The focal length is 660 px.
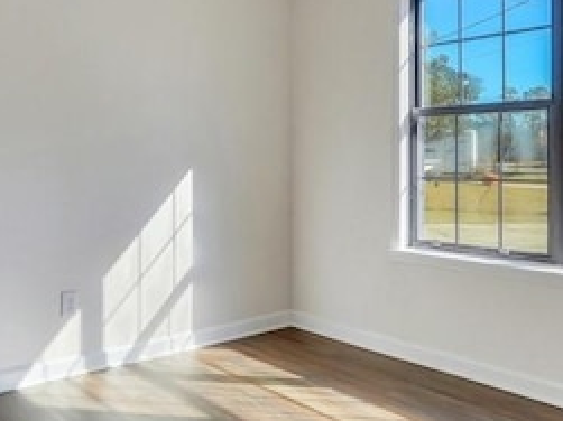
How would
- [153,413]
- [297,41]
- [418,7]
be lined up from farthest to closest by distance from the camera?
1. [297,41]
2. [418,7]
3. [153,413]

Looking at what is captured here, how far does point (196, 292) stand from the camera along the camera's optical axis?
4146 mm

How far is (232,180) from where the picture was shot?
14.0 feet

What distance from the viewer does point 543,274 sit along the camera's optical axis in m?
3.09

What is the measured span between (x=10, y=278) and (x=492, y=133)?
258cm

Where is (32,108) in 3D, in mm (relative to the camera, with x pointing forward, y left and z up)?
(3397, 1258, 524)

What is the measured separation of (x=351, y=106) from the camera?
4.07 metres

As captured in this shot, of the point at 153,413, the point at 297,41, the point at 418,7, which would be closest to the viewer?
the point at 153,413

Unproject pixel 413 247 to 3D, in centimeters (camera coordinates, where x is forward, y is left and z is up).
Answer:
(382, -78, -21)

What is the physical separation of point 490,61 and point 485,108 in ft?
0.82

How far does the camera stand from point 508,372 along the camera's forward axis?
3.27m

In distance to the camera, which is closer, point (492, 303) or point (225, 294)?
point (492, 303)

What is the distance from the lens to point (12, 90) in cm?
333

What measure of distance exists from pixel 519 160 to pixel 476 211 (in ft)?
1.24

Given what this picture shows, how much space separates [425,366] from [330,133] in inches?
61.0

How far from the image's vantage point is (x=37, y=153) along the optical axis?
3.42 meters

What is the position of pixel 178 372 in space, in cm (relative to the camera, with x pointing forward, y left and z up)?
(367, 55, -88)

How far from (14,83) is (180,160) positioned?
1.03m

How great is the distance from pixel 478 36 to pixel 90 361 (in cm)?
275

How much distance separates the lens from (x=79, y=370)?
3656 millimetres

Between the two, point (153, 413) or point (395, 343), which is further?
point (395, 343)

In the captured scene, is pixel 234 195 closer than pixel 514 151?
No

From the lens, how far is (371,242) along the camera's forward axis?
3997mm
